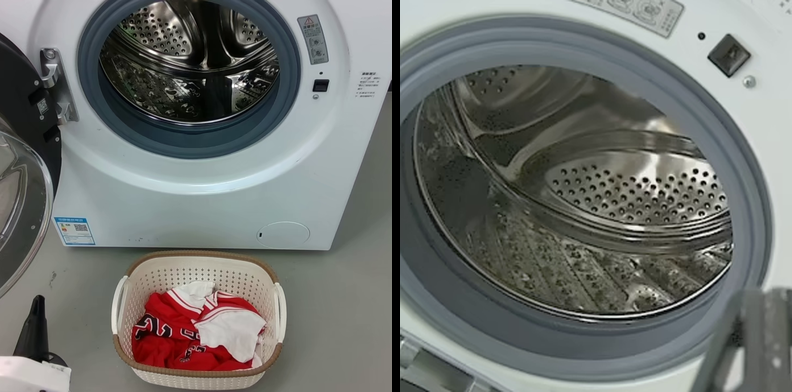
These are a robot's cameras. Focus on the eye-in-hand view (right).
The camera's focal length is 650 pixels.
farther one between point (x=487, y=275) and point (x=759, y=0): point (x=487, y=275)
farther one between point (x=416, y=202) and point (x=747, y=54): point (x=416, y=202)
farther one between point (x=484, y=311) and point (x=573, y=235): point (x=573, y=235)
